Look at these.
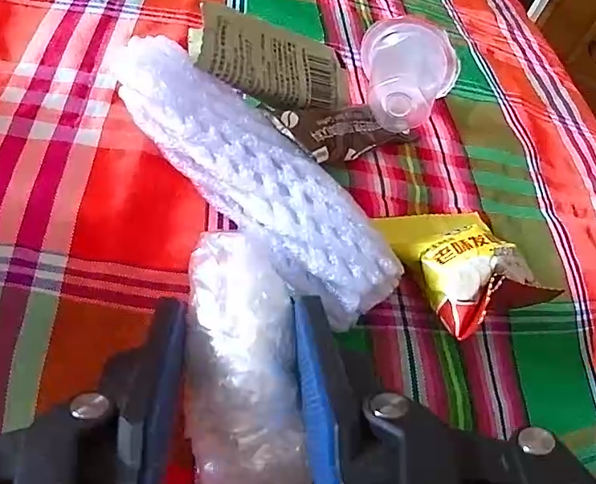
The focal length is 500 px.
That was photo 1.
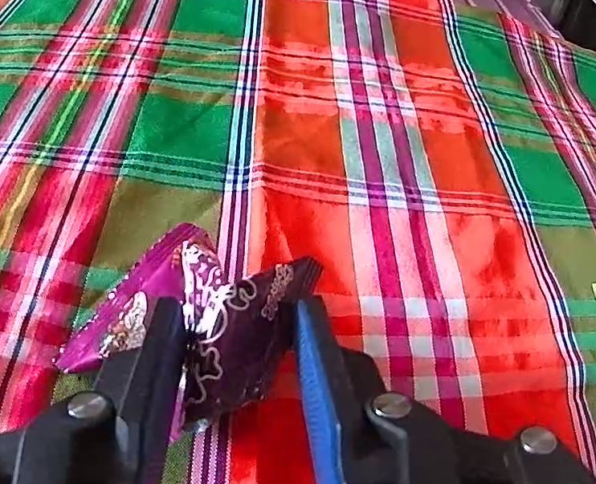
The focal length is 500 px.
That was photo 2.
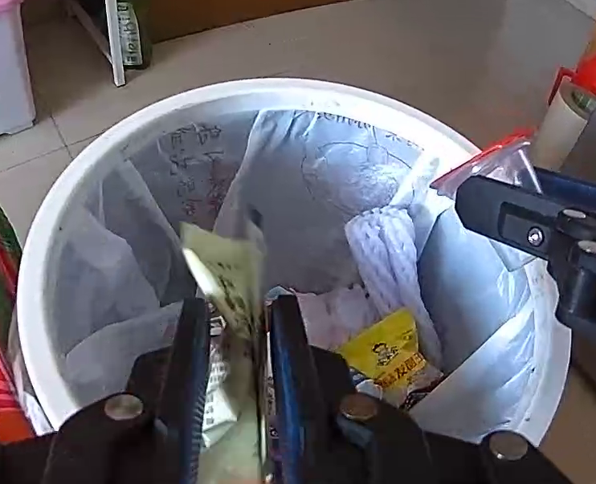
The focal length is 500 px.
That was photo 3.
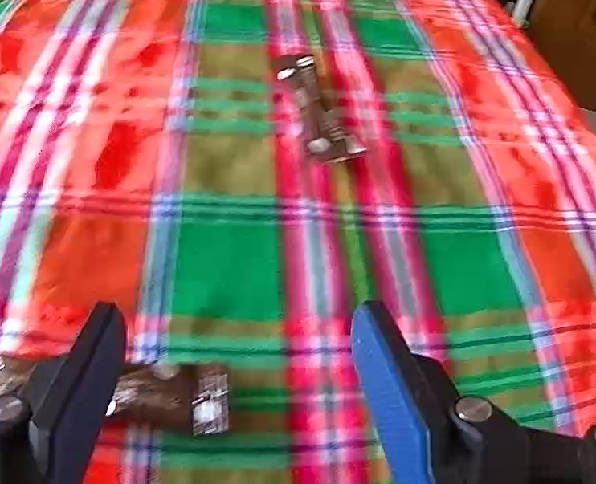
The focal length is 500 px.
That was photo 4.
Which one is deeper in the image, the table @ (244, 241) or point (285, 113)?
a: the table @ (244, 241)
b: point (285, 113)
b
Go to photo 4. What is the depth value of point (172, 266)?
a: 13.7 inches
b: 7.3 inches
b
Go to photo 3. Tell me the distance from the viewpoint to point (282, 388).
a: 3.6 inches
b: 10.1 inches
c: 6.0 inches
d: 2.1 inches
a
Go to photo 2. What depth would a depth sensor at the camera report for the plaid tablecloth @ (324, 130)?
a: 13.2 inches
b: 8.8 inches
b
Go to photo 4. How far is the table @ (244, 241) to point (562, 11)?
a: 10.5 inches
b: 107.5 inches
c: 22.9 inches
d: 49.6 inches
d
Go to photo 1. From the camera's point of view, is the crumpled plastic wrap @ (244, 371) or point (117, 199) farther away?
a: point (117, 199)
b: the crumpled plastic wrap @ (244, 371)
a
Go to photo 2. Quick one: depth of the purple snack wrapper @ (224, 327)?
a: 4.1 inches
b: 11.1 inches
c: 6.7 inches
a
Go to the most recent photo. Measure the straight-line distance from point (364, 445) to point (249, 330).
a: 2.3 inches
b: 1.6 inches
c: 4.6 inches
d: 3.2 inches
a
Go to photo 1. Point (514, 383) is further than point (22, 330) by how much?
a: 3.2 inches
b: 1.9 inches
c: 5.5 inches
b
